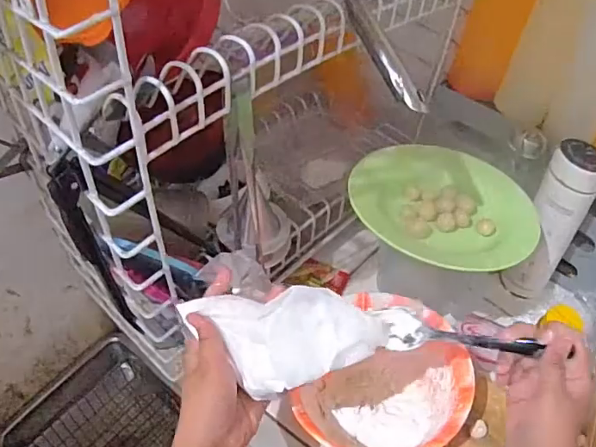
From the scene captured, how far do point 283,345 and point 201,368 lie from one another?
67mm

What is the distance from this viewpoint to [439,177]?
0.58 metres

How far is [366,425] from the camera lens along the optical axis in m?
0.51

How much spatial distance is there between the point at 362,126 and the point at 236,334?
45.3 cm

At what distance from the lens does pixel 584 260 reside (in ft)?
2.05

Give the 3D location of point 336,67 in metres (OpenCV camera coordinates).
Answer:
(0.054, -0.237, 0.773)

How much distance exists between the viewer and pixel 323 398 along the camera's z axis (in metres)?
0.53

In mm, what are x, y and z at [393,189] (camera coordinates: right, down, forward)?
(100, -38, 561)

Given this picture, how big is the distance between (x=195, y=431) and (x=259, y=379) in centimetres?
6.4

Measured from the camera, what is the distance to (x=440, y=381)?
52.2cm

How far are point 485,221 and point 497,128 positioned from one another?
16.9cm

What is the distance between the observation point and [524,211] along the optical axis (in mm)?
523

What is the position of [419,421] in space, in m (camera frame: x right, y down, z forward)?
(0.125, 0.201, 0.505)

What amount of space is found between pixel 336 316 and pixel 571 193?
0.31 meters

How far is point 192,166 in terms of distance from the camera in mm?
583

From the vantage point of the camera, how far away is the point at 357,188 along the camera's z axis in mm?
532

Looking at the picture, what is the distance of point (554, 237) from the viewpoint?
0.57 m
